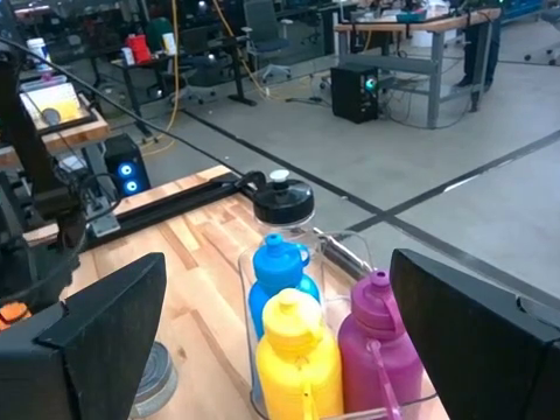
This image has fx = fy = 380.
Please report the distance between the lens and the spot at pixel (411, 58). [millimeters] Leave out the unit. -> 3079
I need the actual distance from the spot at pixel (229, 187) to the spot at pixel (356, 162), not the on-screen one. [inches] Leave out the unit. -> 90.1
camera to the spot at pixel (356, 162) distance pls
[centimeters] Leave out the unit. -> 303.9
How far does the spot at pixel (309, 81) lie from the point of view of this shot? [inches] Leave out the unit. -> 193.2
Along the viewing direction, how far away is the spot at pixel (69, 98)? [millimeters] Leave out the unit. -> 1418
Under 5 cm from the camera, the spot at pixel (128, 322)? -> no
